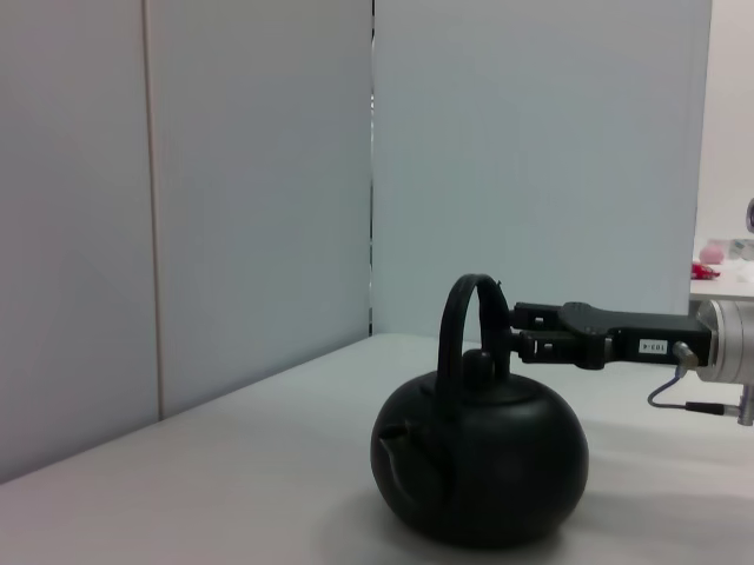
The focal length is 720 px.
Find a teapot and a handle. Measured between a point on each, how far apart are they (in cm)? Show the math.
Teapot: pixel (480, 453), depth ~ 39.9 cm
Handle: pixel (493, 306), depth ~ 46.7 cm
Gap in the image plane ~ 8.2 cm
Depth gap = 46.7 - 39.9 = 6.8 cm
Distance = sqrt(gap in the image plane**2 + depth gap**2) = sqrt(8.2**2 + 6.8**2) = 10.7 cm
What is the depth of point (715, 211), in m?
2.165
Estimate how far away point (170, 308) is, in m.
0.651
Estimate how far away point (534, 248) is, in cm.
88.7
